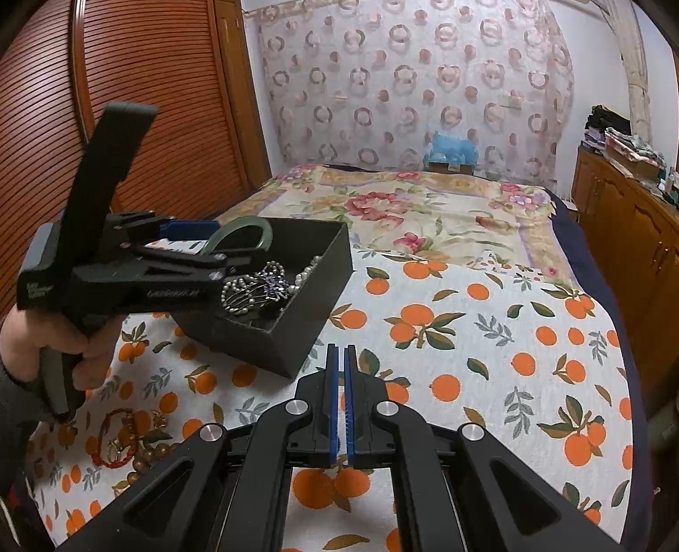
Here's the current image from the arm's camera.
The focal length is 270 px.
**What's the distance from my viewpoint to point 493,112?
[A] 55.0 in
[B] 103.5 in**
A

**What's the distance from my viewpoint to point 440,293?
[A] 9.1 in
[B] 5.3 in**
A

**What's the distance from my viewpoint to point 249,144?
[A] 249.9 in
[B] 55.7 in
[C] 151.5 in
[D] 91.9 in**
B

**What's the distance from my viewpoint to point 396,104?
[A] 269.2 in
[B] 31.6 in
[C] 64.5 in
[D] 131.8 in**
C

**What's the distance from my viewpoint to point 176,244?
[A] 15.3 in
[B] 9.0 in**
A

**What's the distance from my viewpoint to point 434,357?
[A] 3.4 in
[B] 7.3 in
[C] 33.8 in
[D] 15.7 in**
B

